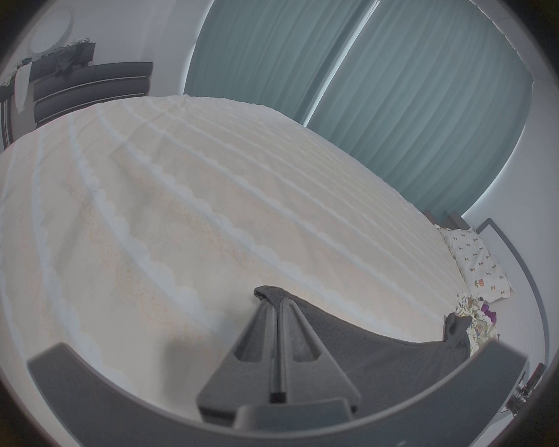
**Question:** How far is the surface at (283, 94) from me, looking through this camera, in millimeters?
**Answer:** 1088 mm.

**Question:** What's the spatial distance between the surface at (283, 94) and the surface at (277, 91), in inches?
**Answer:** Somewhere around 2.5 in.

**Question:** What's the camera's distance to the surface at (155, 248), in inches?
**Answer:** Approximately 4.1 in.

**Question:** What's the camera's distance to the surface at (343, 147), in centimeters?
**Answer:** That's 118.5 cm.

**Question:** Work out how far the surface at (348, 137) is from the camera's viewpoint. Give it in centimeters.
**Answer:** The surface at (348, 137) sits about 112.2 cm away.

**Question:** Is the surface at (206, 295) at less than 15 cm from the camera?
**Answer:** Yes.

